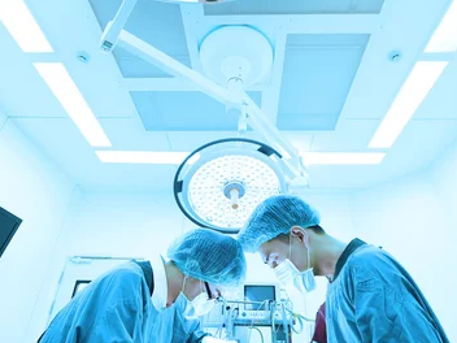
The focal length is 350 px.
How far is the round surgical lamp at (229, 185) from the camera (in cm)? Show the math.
Opposite edges: (173, 185), (286, 185)
Physical size ≈ 34.2 cm
Size in pixels = 286 - 173 = 113 px
Depth = focal length · physical size / size in pixels = 350 · 34.2 / 113 = 105.9 cm
